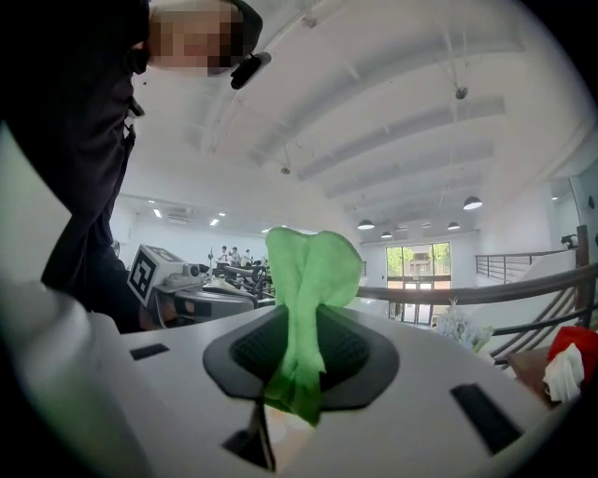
Depth comparison of the surface at 420,293 and the green cloth @ 309,266: the farther is the surface at 420,293.
Measured from the camera, the farther of the surface at 312,213 and the surface at 395,216 is the surface at 395,216.
From the camera's viewpoint, the closer of the surface at 363,157 and the surface at 261,336 is the surface at 261,336.
In camera coordinates, the surface at 420,221 has a depth of 463 cm.
Along the camera's viewing axis, the surface at 288,146 is 273 cm out.
